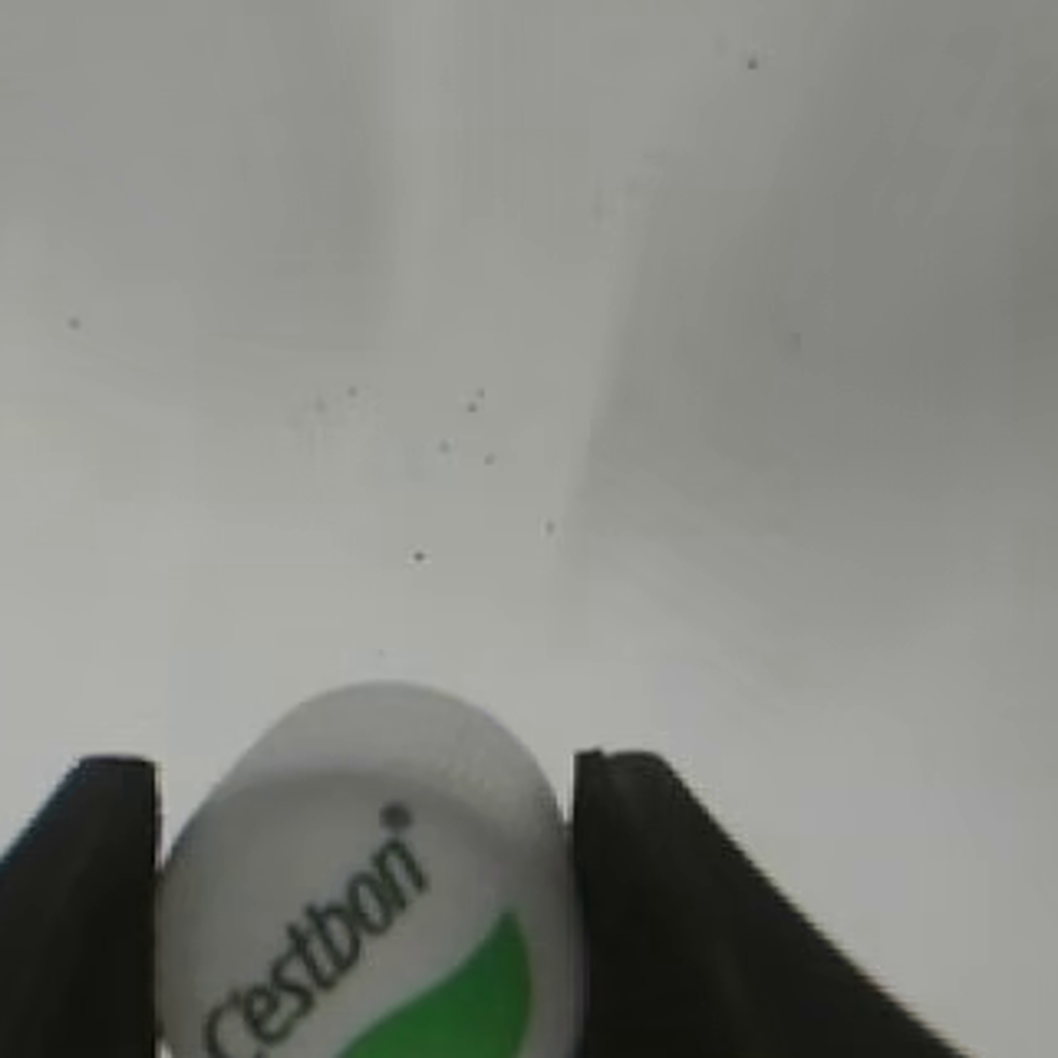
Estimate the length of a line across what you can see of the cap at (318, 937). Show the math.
Physical size: about 2.8 cm
Opposite edges: (156, 937), (578, 937)
Size in the image = 578 - 156 = 422 px
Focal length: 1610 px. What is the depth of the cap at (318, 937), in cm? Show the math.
Depth = focal length * physical size / size in the image = 1610 * 2.8 / 422 = 10.7 cm
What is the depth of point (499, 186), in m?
0.150
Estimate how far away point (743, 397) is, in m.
0.153
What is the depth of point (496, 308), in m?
0.153
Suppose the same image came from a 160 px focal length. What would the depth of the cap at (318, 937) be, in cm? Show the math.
Depth = focal length * physical size / size in the image = 160 * 2.8 / 422 = 1.1 cm
